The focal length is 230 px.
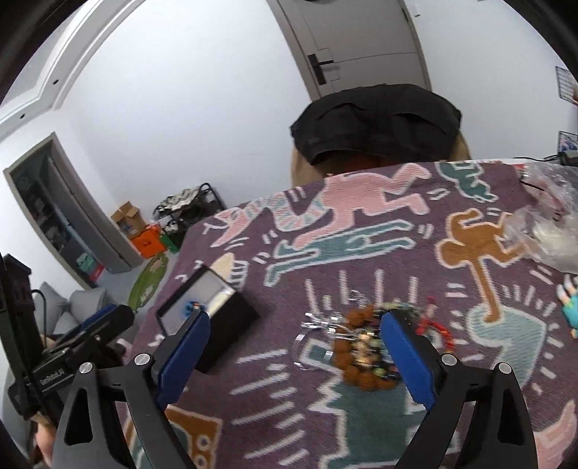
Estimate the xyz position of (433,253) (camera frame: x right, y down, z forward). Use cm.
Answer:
(19.1, 2.2, 25.7)

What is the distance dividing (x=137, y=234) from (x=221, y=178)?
51.06 inches

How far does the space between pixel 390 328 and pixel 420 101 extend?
614 millimetres

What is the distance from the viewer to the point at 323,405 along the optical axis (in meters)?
0.174

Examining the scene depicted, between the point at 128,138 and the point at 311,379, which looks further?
the point at 128,138

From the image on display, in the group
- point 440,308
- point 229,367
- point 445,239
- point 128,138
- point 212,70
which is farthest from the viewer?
point 128,138

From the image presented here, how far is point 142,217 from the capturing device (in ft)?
7.230

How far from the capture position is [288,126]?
1530mm

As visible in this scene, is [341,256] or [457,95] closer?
[341,256]

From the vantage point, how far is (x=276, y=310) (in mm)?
290

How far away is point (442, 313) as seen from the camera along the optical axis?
0.195 m

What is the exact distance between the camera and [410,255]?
0.272 meters

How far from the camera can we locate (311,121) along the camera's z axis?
0.590m

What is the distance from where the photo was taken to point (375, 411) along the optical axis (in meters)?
0.150

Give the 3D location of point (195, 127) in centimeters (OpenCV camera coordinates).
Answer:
(-74.0, -85.8, 155.3)

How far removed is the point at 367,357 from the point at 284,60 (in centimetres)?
165.5

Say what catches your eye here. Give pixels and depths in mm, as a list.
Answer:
- purple blanket (276, 398): 195 mm

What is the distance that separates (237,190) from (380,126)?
1.556 m
